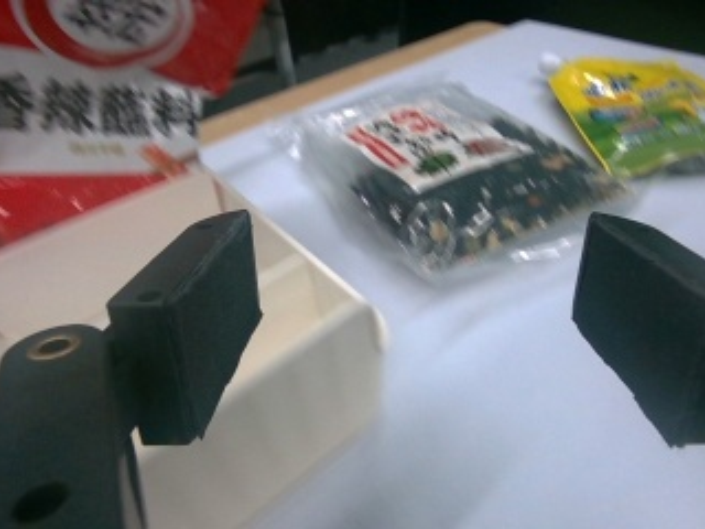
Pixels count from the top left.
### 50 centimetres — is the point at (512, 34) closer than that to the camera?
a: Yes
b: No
b: No

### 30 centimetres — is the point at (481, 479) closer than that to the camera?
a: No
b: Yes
b: Yes

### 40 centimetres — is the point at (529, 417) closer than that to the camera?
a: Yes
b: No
a: Yes

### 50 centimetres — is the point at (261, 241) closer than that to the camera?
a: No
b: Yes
b: Yes

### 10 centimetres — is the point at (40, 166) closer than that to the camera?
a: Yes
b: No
b: No

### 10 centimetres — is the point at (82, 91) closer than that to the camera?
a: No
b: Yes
a: No

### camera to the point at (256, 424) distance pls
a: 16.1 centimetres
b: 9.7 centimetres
a: 16.1 centimetres

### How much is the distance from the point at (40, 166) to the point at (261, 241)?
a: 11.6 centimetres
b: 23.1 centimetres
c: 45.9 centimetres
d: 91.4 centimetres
a: 11.6 centimetres

